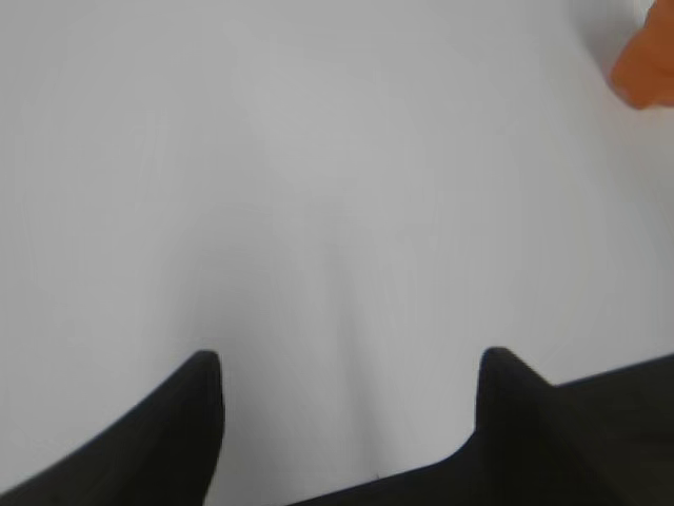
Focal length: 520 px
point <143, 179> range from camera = 44.8 centimeters.
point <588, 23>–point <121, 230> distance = 47.0 centimeters.
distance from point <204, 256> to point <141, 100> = 18.9 centimeters.
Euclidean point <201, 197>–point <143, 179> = 5.7 centimeters.
